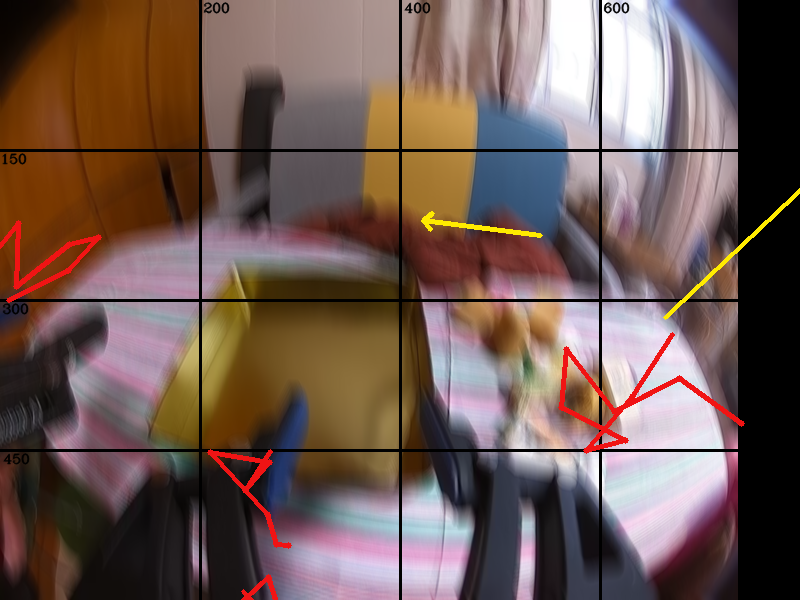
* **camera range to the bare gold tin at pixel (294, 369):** 33 cm
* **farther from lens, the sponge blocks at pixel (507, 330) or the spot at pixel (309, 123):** The spot at pixel (309, 123)
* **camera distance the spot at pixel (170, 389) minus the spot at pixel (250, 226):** -93 cm
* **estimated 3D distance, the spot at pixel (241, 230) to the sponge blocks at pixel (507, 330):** 58 cm
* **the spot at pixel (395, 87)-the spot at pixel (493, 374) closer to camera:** The spot at pixel (493, 374)
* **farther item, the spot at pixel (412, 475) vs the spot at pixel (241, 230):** The spot at pixel (241, 230)
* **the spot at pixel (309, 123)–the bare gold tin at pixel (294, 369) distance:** 94 cm
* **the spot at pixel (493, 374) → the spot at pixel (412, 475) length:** 17 cm
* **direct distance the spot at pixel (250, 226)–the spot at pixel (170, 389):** 110 cm
